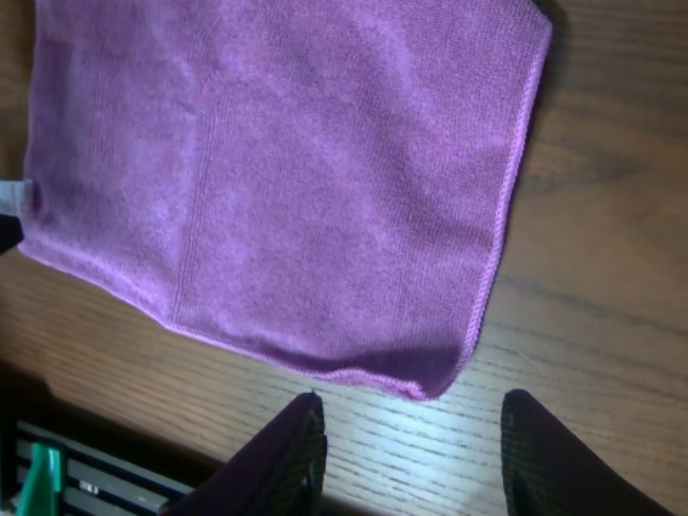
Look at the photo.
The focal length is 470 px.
left/right distance from the fingertips to the purple cloth @ (275, 151)
(in centimeters) Roughly is fine. Use a full sentence.
Answer: Lining my fingers up with the purple cloth @ (275, 151) takes a sideways move of 7cm to the left.
Does the small white care label @ (7, 192) lie on the left-hand or right-hand side of the gripper? Use a full sentence.
Answer: To center on the small white care label @ (7, 192), the arm must translate left.
Tell me the along-axis distance from the gripper's tips to the purple cloth @ (275, 151). (in centimeters) Roughly is fine. Use a full sentence.
Answer: The remaining forward travel before the fingers are even with the purple cloth @ (275, 151) is 17cm.
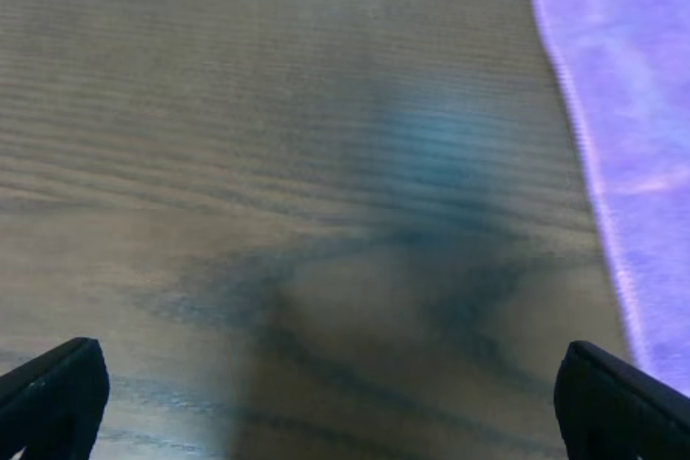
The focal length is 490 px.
left/right distance from the fingertips to the purple cloth @ (675, 26)
(in centimeters) Roughly is fine. Use a full sentence.
Answer: Lining my fingers up with the purple cloth @ (675, 26) takes a sideways move of 19cm to the right.
Tell me the along-axis distance from the gripper's tips to the purple cloth @ (675, 26). (in centimeters) Roughly is fine. Use a full sentence.
Answer: The remaining forward travel before the fingers are even with the purple cloth @ (675, 26) is 21cm.
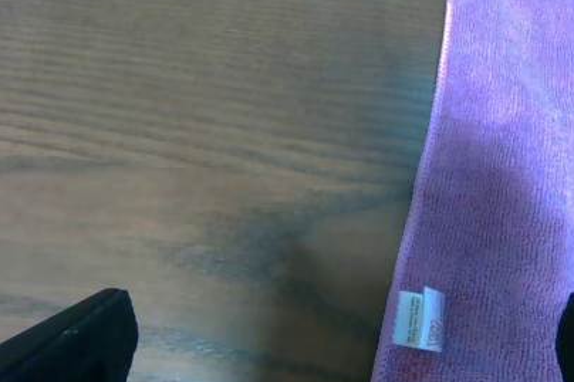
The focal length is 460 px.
left/right distance from the fingertips to the small white care label @ (419, 308)
(in centimeters) Roughly is fine. Use a full sentence.
Answer: Lining my fingers up with the small white care label @ (419, 308) takes a sideways move of 3cm to the right.
Tell me the along-axis distance from the gripper's tips to the small white care label @ (419, 308). (in centimeters) Roughly is fine. Use a full sentence.
Answer: The remaining forward travel before the fingers are even with the small white care label @ (419, 308) is 7cm.
